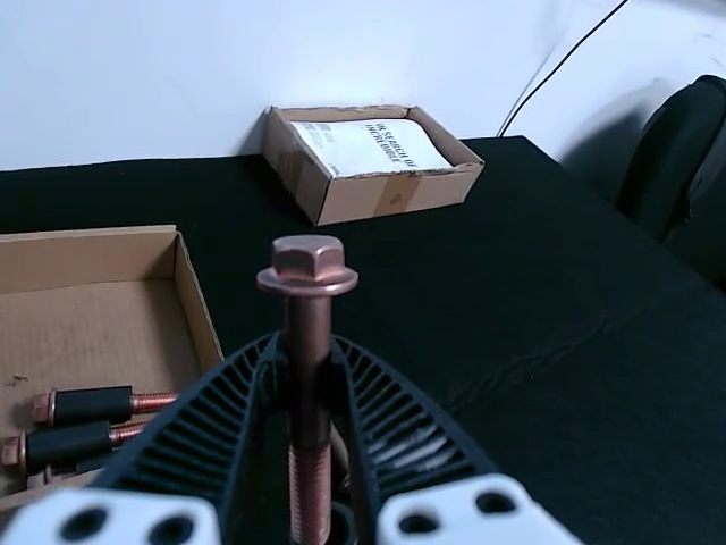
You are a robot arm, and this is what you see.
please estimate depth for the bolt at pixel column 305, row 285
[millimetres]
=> 104 mm
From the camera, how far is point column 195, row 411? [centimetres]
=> 9.3 cm
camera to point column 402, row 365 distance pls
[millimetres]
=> 356 mm
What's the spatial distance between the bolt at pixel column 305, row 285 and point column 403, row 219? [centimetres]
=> 39.7 cm
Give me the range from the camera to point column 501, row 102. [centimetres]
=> 63.3 cm
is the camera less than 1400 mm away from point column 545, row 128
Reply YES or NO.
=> YES
